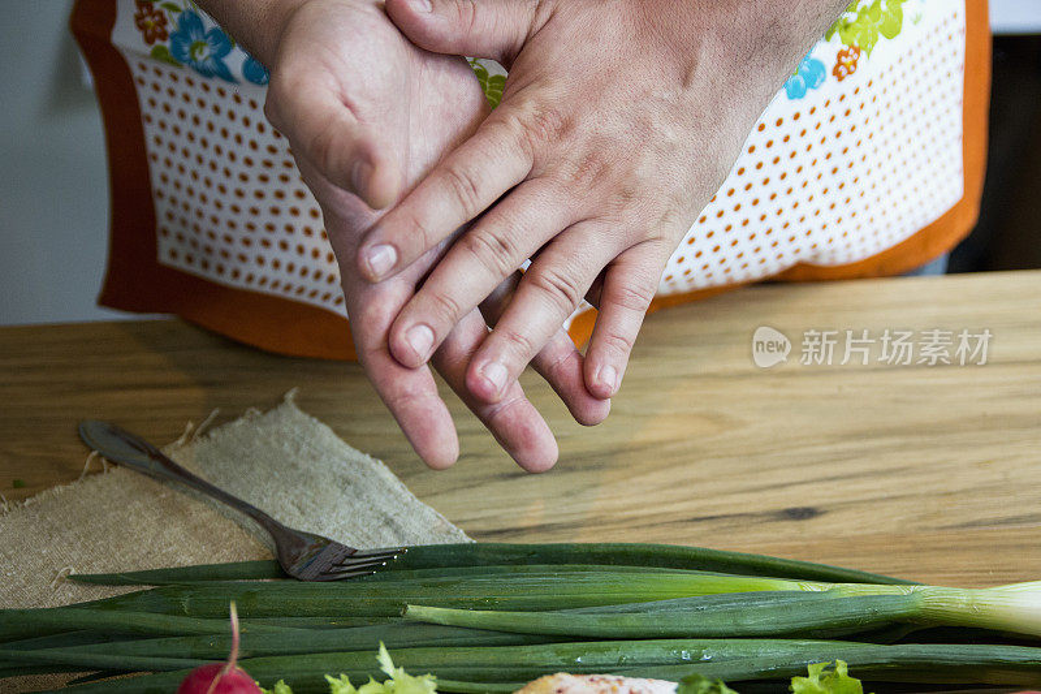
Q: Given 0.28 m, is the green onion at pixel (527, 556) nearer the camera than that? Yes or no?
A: no
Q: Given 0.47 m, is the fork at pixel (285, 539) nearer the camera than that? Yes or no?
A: no
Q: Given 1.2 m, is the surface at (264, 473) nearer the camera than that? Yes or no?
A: yes
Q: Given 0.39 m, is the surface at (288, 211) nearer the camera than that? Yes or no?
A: no
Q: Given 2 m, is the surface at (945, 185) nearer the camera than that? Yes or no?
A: yes
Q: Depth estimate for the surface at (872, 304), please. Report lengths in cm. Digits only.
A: 88.0
